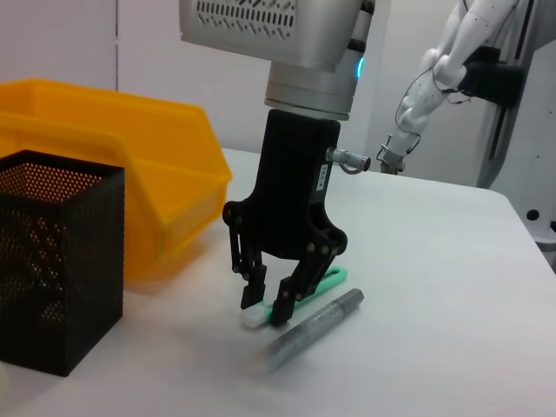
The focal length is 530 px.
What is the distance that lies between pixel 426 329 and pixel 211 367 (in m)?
0.17

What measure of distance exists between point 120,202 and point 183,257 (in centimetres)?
14.3

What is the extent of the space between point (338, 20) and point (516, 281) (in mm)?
341

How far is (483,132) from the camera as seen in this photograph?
2.01 m

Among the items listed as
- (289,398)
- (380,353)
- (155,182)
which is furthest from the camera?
(155,182)

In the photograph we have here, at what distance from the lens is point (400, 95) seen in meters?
2.40

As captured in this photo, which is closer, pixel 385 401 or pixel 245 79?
pixel 385 401

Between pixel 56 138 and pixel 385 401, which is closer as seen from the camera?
pixel 385 401

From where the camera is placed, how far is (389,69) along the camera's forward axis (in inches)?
93.34

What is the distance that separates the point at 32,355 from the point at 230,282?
16.4 centimetres

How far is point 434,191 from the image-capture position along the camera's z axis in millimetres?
723

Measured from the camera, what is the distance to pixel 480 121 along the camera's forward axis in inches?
87.77

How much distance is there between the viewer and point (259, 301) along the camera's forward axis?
383mm

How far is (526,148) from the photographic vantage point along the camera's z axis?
6.274 feet

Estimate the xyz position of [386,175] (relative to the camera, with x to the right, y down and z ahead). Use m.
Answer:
(0.164, -0.050, 0.767)

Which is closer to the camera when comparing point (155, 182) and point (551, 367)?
point (551, 367)

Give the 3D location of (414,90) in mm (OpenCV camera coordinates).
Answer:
(506, -427, 1893)

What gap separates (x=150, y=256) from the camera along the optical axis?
0.39 m

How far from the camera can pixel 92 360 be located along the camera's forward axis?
0.33 metres

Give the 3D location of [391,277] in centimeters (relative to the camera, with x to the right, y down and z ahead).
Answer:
(10.6, 6.0, 47.2)

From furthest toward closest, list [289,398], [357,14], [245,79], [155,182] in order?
[245,79] → [155,182] → [289,398] → [357,14]

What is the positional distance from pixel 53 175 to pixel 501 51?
1.92 meters

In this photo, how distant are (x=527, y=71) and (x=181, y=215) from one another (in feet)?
5.82
